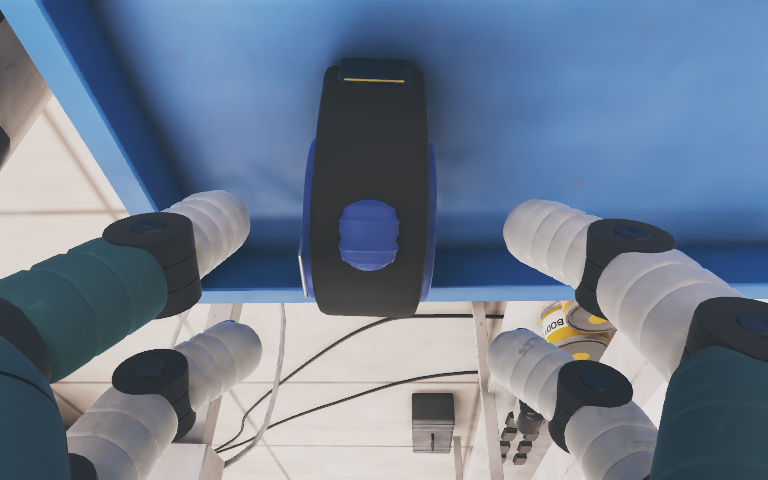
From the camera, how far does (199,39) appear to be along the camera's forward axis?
0.165 m

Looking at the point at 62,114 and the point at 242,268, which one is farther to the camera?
the point at 62,114

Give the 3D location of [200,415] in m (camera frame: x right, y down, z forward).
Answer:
(-0.220, 0.211, 0.638)

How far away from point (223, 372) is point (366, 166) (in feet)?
0.209

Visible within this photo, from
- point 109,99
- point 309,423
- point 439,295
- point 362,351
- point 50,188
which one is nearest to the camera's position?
point 109,99

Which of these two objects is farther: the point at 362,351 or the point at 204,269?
the point at 362,351

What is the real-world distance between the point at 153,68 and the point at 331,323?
1936mm

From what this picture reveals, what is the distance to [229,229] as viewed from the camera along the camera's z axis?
0.117 m

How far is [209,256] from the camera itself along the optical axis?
0.362ft

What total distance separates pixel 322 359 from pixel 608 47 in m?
2.246

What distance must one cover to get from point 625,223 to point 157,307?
0.307 feet

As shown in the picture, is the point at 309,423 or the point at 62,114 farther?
the point at 309,423

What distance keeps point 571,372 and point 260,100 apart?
130 mm

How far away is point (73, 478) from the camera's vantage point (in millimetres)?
93

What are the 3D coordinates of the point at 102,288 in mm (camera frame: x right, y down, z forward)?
(-46, 8, 87)

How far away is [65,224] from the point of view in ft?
5.372

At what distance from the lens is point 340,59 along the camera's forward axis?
0.169m

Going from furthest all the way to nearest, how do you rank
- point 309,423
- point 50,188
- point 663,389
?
point 309,423 > point 50,188 > point 663,389

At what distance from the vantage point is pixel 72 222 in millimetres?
1629

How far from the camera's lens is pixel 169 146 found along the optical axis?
199 mm

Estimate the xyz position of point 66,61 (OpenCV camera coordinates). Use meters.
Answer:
(-0.088, -0.049, 0.147)

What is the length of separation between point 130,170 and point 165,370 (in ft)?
0.282

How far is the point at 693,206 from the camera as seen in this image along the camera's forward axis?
0.714 ft
